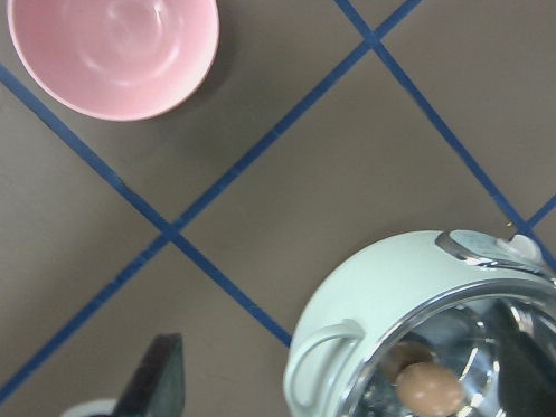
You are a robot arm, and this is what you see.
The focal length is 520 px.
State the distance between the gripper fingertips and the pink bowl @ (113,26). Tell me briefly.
From the fingertips, the distance to the pink bowl @ (113,26) comes to 12.5 in.

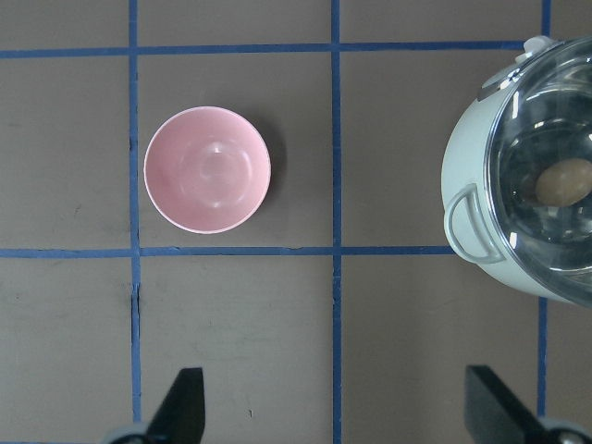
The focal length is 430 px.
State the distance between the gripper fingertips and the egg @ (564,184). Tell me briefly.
From the fingertips, the distance to the egg @ (564,184) comes to 15.7 in.

